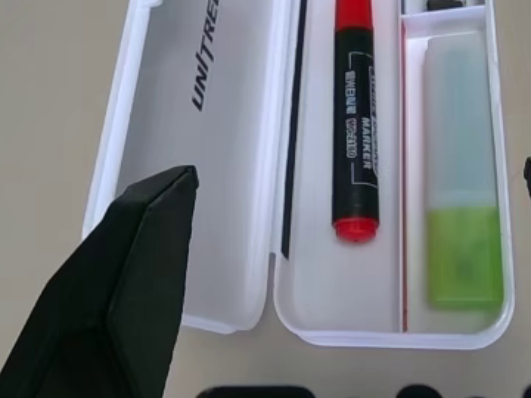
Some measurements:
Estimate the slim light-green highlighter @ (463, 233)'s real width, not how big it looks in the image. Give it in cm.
2.6 centimeters
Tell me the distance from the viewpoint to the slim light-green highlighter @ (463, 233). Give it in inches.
8.3 inches
